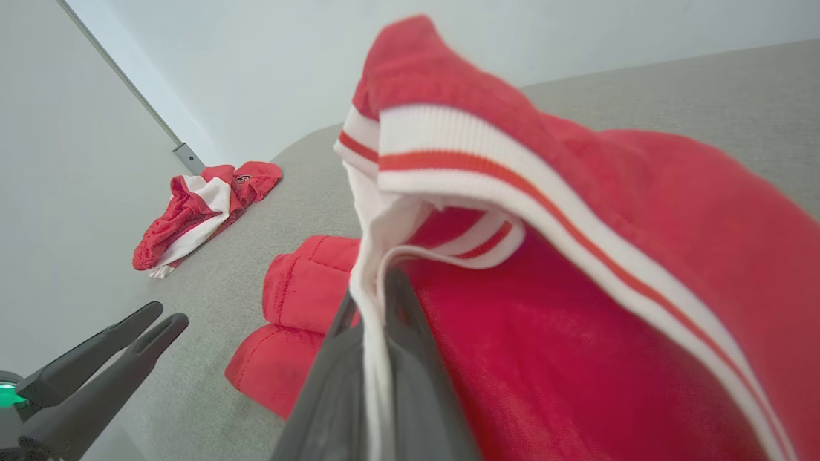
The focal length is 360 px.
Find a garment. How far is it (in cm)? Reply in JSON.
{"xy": [212, 196], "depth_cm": 43.7}
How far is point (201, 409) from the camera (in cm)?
26.5
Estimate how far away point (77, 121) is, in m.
0.837
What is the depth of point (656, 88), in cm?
26.4
